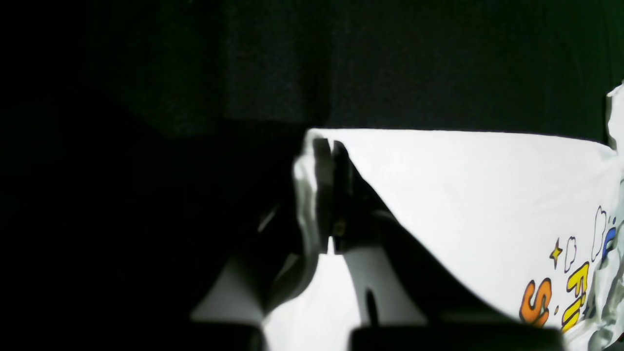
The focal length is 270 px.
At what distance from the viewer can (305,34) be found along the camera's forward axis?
0.11 metres

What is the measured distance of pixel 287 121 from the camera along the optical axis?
109 millimetres

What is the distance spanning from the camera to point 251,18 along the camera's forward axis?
0.10m

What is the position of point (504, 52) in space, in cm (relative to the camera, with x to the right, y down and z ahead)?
(11.9, -8.0, 16.7)

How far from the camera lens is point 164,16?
86 mm

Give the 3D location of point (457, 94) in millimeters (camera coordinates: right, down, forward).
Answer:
(80, -48, 151)

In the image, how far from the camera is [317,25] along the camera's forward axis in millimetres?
109

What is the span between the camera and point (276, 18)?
0.10m

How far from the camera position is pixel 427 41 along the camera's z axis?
0.14 metres

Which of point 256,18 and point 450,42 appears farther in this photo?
point 450,42

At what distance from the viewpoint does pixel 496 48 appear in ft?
0.53

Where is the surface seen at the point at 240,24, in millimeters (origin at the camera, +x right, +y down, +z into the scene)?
(-28, -56, 97)

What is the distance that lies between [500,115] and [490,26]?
0.05 meters

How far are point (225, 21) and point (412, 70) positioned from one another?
0.09m

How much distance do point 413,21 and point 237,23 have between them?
0.09 m

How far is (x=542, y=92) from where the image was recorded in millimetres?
193

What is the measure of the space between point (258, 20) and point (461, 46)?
0.379 ft

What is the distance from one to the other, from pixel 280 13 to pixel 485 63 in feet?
0.43

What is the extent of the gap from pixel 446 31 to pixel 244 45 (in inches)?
4.32
